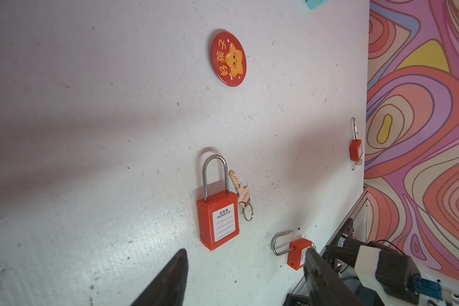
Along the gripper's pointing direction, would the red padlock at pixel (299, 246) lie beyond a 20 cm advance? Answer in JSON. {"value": false}
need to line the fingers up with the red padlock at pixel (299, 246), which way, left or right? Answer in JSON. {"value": "right"}
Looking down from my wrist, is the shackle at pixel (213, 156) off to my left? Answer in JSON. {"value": true}
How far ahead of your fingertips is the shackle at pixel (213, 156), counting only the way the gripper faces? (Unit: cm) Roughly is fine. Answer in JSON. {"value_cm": 10}
